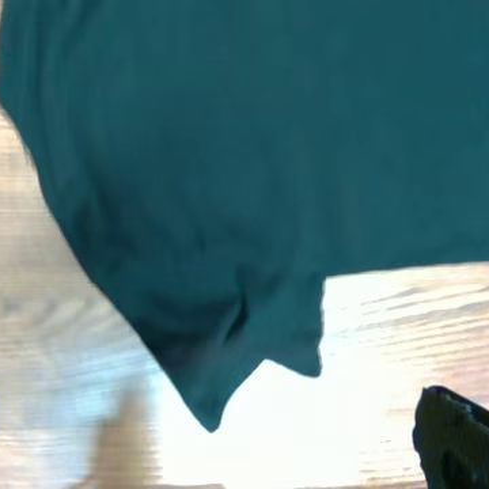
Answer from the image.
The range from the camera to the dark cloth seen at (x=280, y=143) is 15 in.
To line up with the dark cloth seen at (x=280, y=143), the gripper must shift right.
